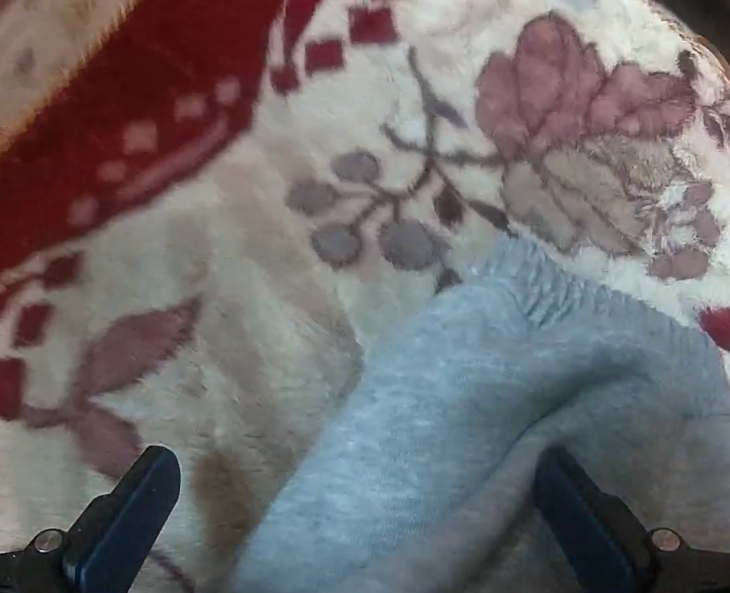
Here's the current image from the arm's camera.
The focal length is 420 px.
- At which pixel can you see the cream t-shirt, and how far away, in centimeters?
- I can't spot any cream t-shirt.
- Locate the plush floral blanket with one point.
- (237, 278)
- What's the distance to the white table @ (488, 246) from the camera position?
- I can't tell, because I don't see any white table.
